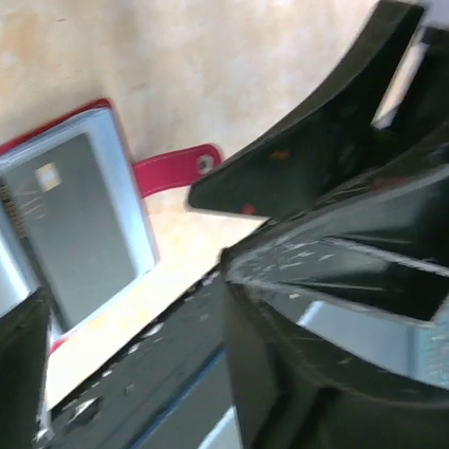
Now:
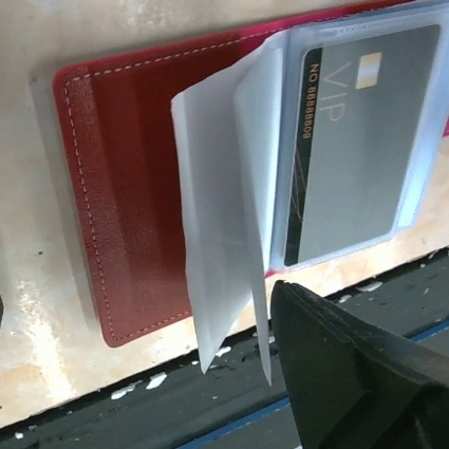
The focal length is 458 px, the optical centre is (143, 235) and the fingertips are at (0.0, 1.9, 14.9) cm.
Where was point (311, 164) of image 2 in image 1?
[38, 254]
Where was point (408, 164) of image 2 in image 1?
[120, 229]
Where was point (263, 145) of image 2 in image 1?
out of view
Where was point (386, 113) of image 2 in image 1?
[79, 198]
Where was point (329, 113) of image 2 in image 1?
[33, 214]
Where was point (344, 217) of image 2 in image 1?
[92, 279]
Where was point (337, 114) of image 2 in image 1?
[40, 213]
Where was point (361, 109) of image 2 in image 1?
[57, 203]
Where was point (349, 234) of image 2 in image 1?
[103, 290]
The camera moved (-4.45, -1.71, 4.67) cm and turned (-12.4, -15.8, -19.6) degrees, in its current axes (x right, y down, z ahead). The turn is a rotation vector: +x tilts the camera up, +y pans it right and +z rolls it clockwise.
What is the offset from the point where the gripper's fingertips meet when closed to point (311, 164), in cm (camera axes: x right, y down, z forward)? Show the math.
Match in image 1: (38, 254)
Lens distortion: small
With the camera's turn undone = (38, 254) rotated by (12.4, 15.8, 19.6) degrees = (180, 141)
Disparity in x = 180 - 311 = -131 px
Pixels from centre = 180 - 143 = 37 px
Depth = (focal length · move right - pixels from centre · move ahead) / disparity = (458 · (-4.45) - 37 · 4.67) / (-131) = (-2038.1 - 172.79) / (-131) = -2210.89 / (-131) = 16.9 cm
Right of the camera = (x - centre x) · depth / focal length = (311 - 143) · 16.9 / 458 = 6.2 cm
Down from the camera = (y - centre y) · depth / focal length = (164 - 235) · 16.9 / 458 = -2.6 cm
Offset = (right, down, depth) - fingertips = (6.2, -2.6, 16.9) - (0.0, 1.9, 14.9) = (6.2, -4.5, 2.0) cm
If I closed now, would that point be between the fingertips? no
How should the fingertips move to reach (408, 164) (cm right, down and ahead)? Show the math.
Match in image 1: (120, 229)
Lens distortion: small
With the camera's turn undone = (120, 229) rotated by (12.4, 15.8, 19.6) degrees = (268, 142)
Disparity in x = 268 - 408 = -140 px
Pixels from centre = 268 - 143 = 125 px
Depth = (focal length · move right - pixels from centre · move ahead) / disparity = (458 · (-4.45) - 125 · 4.67) / (-140) = (-2038.1 - 583.75) / (-140) = -2621.85 / (-140) = 18.7 cm
Right of the camera = (x - centre x) · depth / focal length = (408 - 143) · 18.7 / 458 = 10.8 cm
Down from the camera = (y - centre y) · depth / focal length = (164 - 235) · 18.7 / 458 = -2.9 cm
Offset = (right, down, depth) - fingertips = (10.8, -2.9, 18.7) - (0.0, 1.9, 14.9) = (10.8, -4.8, 3.8) cm
If I closed now, would that point be between the fingertips? no
